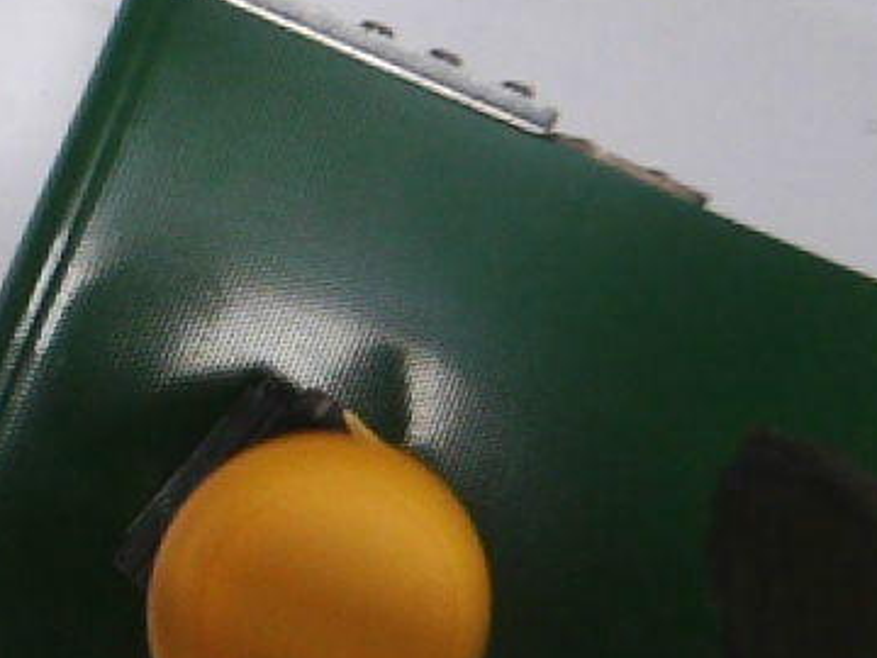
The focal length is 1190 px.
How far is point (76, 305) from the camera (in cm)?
20.2
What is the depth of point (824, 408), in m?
0.220
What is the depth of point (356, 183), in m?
0.209
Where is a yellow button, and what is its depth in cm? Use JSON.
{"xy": [317, 593], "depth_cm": 14.3}
